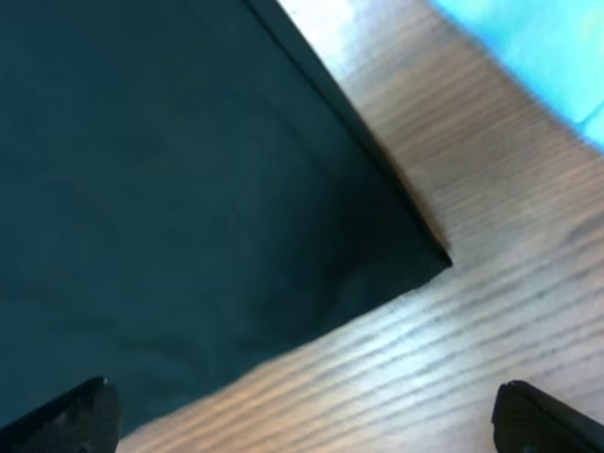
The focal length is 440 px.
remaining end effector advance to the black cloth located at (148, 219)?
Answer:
Approx. 11.7 centimetres
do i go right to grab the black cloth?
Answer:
No
